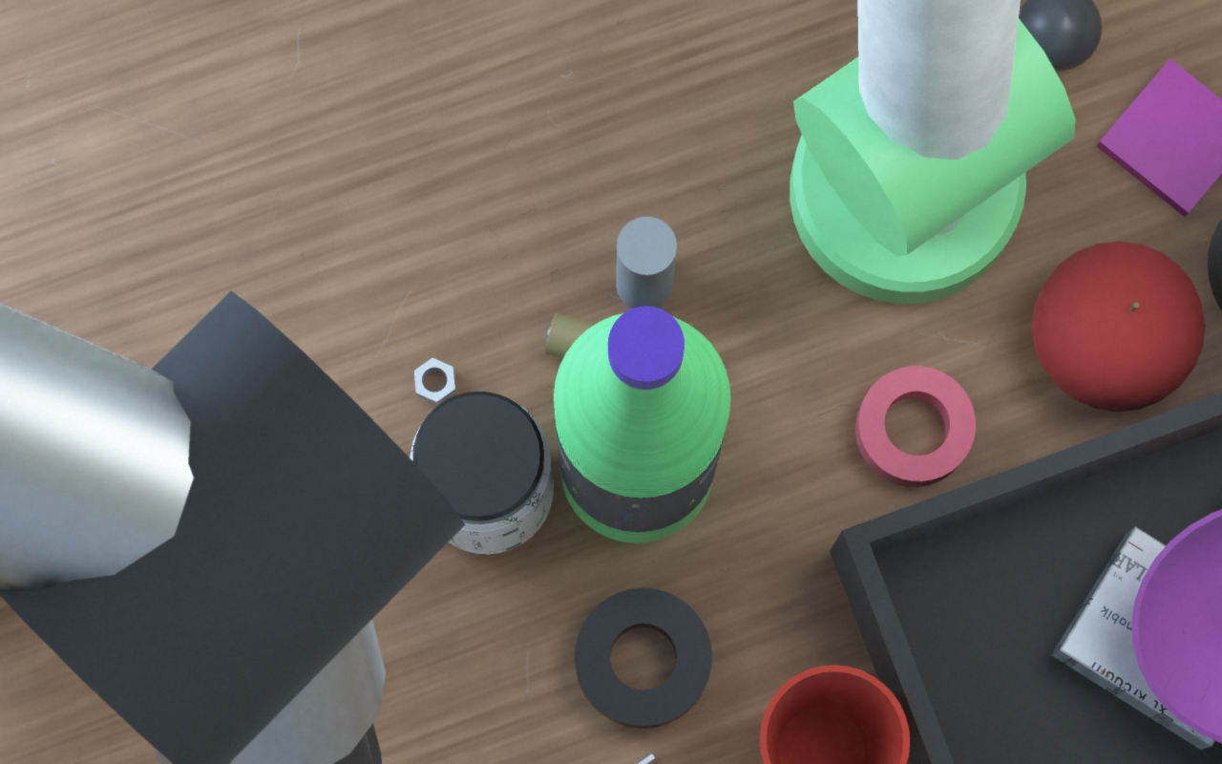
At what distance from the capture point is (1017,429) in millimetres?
1410

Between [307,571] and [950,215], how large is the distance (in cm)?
56.1

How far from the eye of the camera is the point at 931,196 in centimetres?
126.5

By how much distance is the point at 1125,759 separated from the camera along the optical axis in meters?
1.38

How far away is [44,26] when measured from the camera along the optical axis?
4.748ft

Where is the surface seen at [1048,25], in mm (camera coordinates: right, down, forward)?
(216, -176, 1406)

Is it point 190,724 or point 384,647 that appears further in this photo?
point 384,647

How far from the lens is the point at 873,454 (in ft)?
4.55

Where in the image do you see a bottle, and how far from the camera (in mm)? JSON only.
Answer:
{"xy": [640, 424], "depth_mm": 1177}

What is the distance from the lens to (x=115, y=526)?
772 millimetres

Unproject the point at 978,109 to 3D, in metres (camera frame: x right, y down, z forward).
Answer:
(0.157, -0.116, 1.218)

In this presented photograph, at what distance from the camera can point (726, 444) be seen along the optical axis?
140.8 cm

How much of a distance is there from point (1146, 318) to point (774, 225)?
196 mm

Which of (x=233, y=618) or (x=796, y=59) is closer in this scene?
(x=233, y=618)

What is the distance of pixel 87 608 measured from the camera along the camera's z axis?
77.6 cm

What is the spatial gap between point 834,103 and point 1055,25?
192mm

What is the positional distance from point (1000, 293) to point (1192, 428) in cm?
12.7
